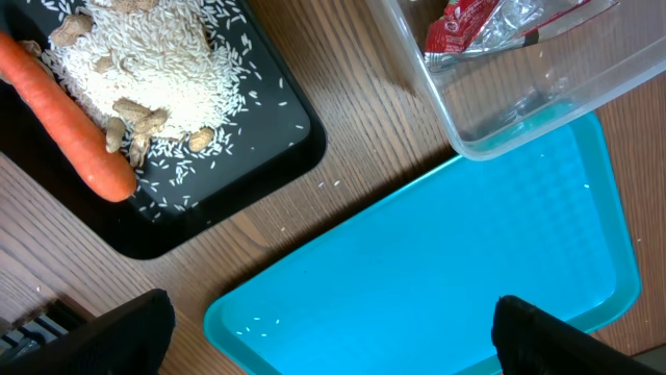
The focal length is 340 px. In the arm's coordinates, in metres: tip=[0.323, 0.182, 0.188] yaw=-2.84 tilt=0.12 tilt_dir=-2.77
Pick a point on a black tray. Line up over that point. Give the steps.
Black tray: at (278, 150)
Going straight down, the gripper lands at: (304, 125)
Error right in the image ≈ -0.022 m
Error up in the image ≈ -0.021 m
Image right, in the arm's axes = (cos(yaw), sin(yaw)) = (cos(-2.84), sin(-2.84)) = (-0.955, -0.297)
Image up, in the arm's axes = (-sin(yaw), cos(yaw)) = (0.297, -0.955)
Move = error right * image right + error up * image up = -0.022 * (-0.955, -0.297) + (-0.021) * (0.297, -0.955) = (0.015, 0.027) m
New position = tip + move = (0.323, 0.182) + (0.015, 0.027) = (0.338, 0.209) m
Length of the move = sqrt(0.015^2 + 0.027^2) = 0.031 m
Lined up to begin with (within 0.02 m)? 0.031 >= 0.02, so no
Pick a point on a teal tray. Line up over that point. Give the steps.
Teal tray: at (373, 303)
Going straight down, the gripper lands at: (304, 125)
Error right in the image ≈ 0.068 m
Error up in the image ≈ -0.197 m
Image right, in the arm's axes = (cos(yaw), sin(yaw)) = (cos(-2.84), sin(-2.84)) = (-0.955, -0.297)
Image up, in the arm's axes = (-sin(yaw), cos(yaw)) = (0.297, -0.955)
Move = error right * image right + error up * image up = 0.068 * (-0.955, -0.297) + (-0.197) * (0.297, -0.955) = (-0.123, 0.168) m
New position = tip + move = (0.323, 0.182) + (-0.123, 0.168) = (0.200, 0.350) m
Length of the move = sqrt((-0.123)^2 + 0.168^2) = 0.208 m
Lined up to begin with (within 0.02 m)? 0.208 >= 0.02, so no
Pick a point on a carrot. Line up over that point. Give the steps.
Carrot: at (105, 171)
Going straight down, the gripper lands at: (304, 125)
Error right in the image ≈ -0.146 m
Error up in the image ≈ -0.024 m
Image right, in the arm's axes = (cos(yaw), sin(yaw)) = (cos(-2.84), sin(-2.84)) = (-0.955, -0.297)
Image up, in the arm's axes = (-sin(yaw), cos(yaw)) = (0.297, -0.955)
Move = error right * image right + error up * image up = -0.146 * (-0.955, -0.297) + (-0.024) * (0.297, -0.955) = (0.132, 0.066) m
New position = tip + move = (0.323, 0.182) + (0.132, 0.066) = (0.455, 0.248) m
Length of the move = sqrt(0.132^2 + 0.066^2) = 0.148 m
Lined up to begin with (within 0.02 m)? 0.148 >= 0.02, so no
